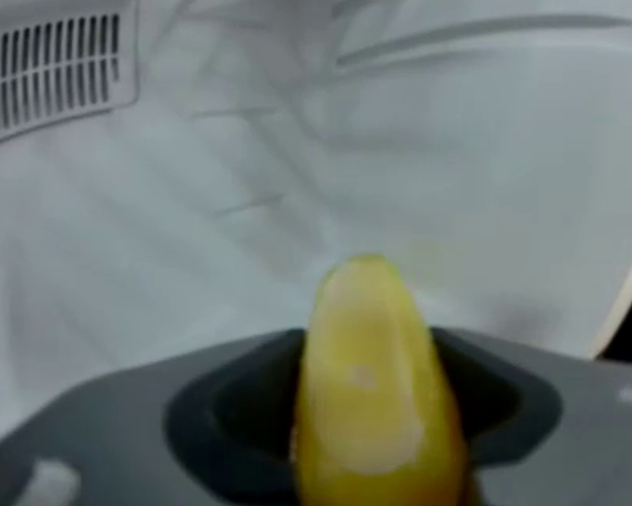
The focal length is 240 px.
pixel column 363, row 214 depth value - 15.8 cm.
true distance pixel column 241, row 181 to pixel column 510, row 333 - 18.5 cm.
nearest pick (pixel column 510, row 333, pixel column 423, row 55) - Pixel column 423, row 55.
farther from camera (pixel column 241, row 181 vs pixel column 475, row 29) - Pixel column 241, row 181.
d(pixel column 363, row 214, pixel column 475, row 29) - 12.7 cm.
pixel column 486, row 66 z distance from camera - 6.9 cm.
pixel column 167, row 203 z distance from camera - 11.3 cm.
